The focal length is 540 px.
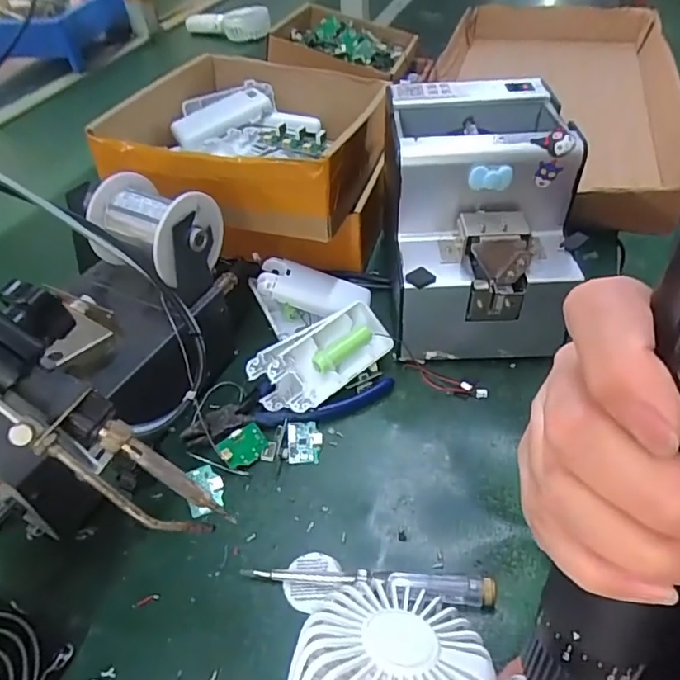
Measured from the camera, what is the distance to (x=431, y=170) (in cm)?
37.1

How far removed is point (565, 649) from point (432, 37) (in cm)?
114.7

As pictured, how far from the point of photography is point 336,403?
0.386 metres

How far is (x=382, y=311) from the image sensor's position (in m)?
0.476

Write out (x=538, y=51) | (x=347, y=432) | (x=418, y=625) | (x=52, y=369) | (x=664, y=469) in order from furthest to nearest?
(x=538, y=51)
(x=347, y=432)
(x=418, y=625)
(x=52, y=369)
(x=664, y=469)

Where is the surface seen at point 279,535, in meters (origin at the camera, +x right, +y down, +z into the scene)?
(-0.037, 0.119, 0.329)

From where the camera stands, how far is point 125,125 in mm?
587

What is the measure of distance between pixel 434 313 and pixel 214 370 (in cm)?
17.2

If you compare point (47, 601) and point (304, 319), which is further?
point (304, 319)

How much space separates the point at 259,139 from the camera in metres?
0.479

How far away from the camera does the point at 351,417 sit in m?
0.389

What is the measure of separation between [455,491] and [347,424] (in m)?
0.087

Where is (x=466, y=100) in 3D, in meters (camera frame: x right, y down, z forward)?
(0.098, -0.185, 0.417)

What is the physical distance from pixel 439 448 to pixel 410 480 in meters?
0.031

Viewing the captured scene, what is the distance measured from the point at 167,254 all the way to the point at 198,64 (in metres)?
0.280

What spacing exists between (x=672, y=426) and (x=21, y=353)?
21.5 cm

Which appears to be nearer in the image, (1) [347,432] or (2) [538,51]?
(1) [347,432]

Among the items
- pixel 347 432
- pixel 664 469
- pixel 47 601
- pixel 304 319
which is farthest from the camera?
pixel 304 319

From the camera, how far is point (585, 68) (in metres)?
0.938

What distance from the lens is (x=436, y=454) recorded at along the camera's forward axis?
36.5cm

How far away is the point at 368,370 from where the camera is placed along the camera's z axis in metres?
0.401

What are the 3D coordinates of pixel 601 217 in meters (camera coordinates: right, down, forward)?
(0.246, -0.115, 0.509)

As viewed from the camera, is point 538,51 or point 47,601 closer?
point 47,601
